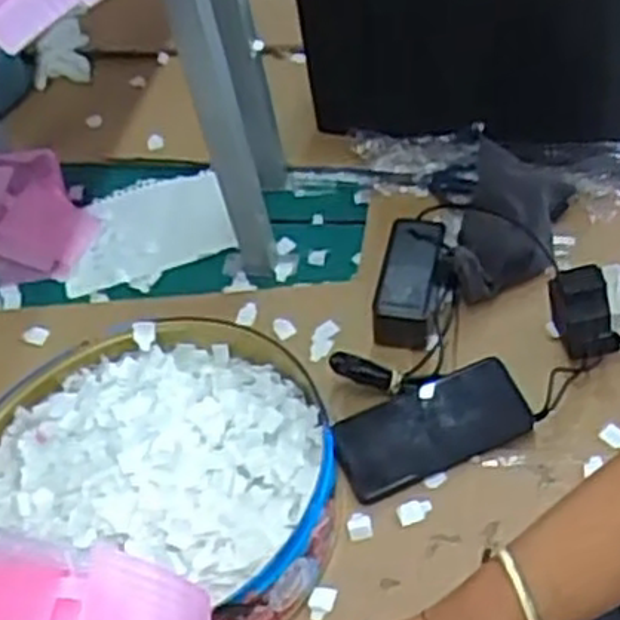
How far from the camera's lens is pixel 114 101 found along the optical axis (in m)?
1.250

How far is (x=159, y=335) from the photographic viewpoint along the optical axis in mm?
871

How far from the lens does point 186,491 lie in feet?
2.509

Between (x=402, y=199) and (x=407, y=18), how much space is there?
0.628 ft

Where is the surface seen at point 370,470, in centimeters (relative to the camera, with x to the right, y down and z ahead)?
(5.0, 13.3, 79.3)

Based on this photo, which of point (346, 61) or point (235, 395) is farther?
point (346, 61)

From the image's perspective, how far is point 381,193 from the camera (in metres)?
1.045

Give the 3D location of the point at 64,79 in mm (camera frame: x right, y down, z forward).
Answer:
(-323, -306, 1285)

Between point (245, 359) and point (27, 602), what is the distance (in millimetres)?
330

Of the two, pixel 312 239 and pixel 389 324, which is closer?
pixel 389 324

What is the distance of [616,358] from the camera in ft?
2.704

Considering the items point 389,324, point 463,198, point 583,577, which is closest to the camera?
point 583,577

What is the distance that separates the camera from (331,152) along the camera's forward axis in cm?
109.4

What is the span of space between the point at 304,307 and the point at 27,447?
287 millimetres

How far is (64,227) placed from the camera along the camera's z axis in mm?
1078

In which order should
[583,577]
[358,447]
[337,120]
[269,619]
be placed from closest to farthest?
[583,577], [269,619], [358,447], [337,120]

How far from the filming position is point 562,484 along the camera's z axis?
0.772 m

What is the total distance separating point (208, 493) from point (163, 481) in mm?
37

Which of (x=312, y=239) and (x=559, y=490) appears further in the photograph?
(x=312, y=239)

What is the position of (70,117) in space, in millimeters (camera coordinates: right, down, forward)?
(-298, -241, 1217)

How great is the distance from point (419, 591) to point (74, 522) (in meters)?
0.273

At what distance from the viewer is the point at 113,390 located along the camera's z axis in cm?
83.7

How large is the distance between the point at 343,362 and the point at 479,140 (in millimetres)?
315
